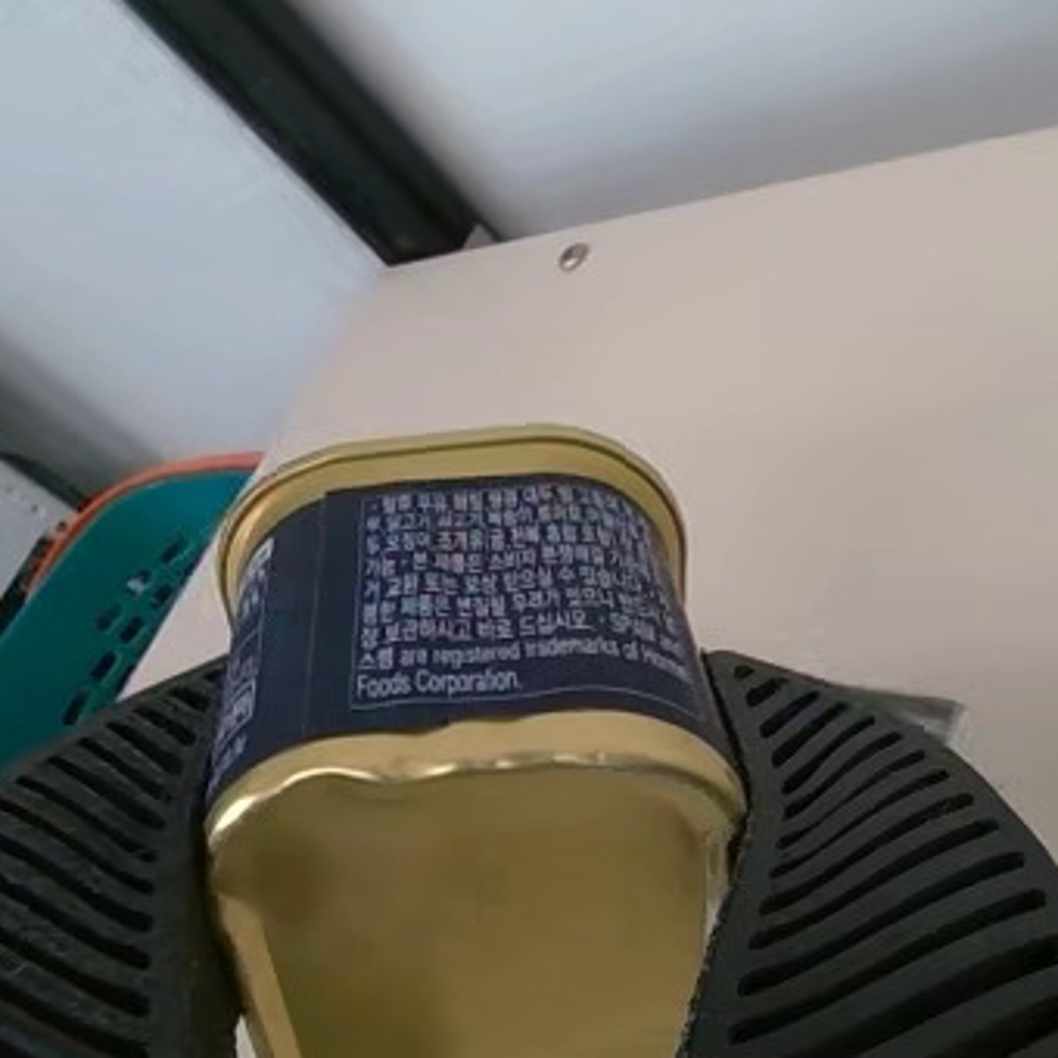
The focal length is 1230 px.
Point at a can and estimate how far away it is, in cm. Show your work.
Position in the image: (474, 791)
Opposite edges: (210, 879), (733, 827)
Span in pixels = √((733 - 210)² + (879 - 827)²) = 526 px
True span ≈ 4.1 cm
Depth = focal length × true span / span in pixels = 1230 × 4.1 / 526 = 9.6 cm
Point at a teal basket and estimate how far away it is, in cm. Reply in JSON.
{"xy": [60, 661], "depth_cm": 78.3}
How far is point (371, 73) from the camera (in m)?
0.572
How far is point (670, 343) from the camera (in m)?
0.444
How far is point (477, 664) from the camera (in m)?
0.098
